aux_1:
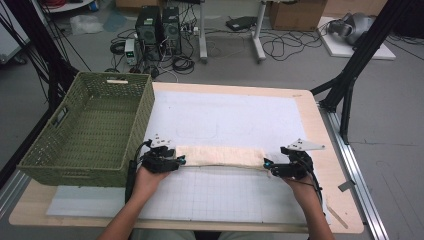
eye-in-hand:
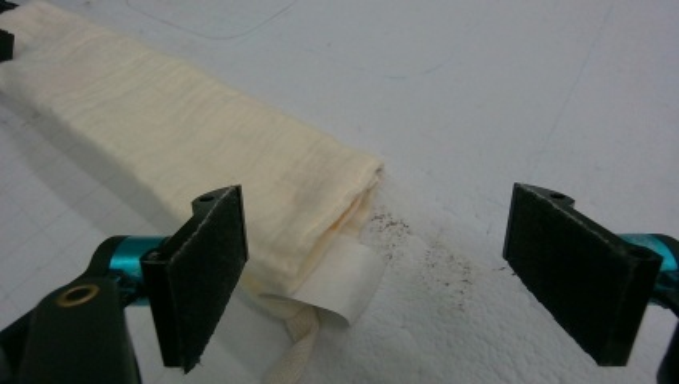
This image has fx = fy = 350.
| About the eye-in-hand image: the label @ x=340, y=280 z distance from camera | 5.4 inches |
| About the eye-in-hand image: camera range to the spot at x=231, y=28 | 10.1 inches |
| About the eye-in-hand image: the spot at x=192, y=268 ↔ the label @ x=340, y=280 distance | 3.0 inches |
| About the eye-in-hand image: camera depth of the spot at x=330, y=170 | 6.2 inches |
